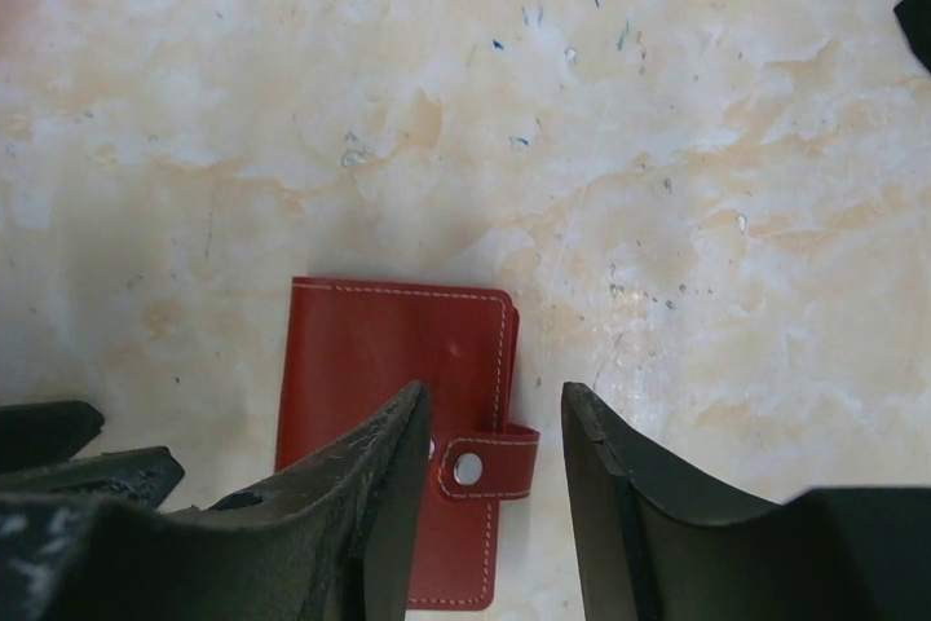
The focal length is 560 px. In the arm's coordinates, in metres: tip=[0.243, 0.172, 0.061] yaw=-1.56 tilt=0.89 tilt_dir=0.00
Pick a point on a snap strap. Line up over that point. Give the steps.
Snap strap: at (489, 465)
Going straight down, the gripper lands at: (496, 379)
Error right in the image ≈ -0.001 m
Error up in the image ≈ -0.026 m
Image right, in the arm's axes = (cos(yaw), sin(yaw)) = (cos(-1.56), sin(-1.56)) = (0.011, -1.000)
Image up, in the arm's axes = (-sin(yaw), cos(yaw)) = (1.000, 0.011)
Move = error right * image right + error up * image up = -0.001 * (0.011, -1.000) + (-0.026) * (1.000, 0.011) = (-0.026, 0.001) m
New position = tip + move = (0.243, 0.172) + (-0.026, 0.001) = (0.217, 0.173) m
Distance to move = sqrt((-0.026)^2 + 0.001^2) = 0.026 m
Lined up before moving (within 0.02 m)? 0.026 >= 0.02, so no
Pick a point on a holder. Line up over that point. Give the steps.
Holder: at (376, 343)
Going straight down, the gripper lands at: (496, 379)
Error right in the image ≈ -0.038 m
Error up in the image ≈ 0.011 m
Image right, in the arm's axes = (cos(yaw), sin(yaw)) = (cos(-1.56), sin(-1.56)) = (0.011, -1.000)
Image up, in the arm's axes = (-sin(yaw), cos(yaw)) = (1.000, 0.011)
Move = error right * image right + error up * image up = -0.038 * (0.011, -1.000) + 0.011 * (1.000, 0.011) = (0.011, 0.038) m
New position = tip + move = (0.243, 0.172) + (0.011, 0.038) = (0.254, 0.210) m
Distance to move = sqrt(0.011^2 + 0.038^2) = 0.040 m
Lined up before moving (within 0.02 m)? 0.040 >= 0.02, so no
